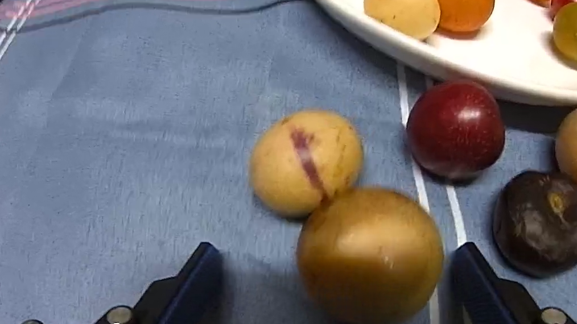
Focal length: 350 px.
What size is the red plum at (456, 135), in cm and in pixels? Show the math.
Real span ~ 3.8 cm
Opposite edges: (439, 83), (471, 179)
Span in pixels = sqrt((471 - 439)**2 + (179 - 83)**2) = 101 px
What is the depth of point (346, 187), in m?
0.112
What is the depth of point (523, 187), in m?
0.115
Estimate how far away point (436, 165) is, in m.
0.127
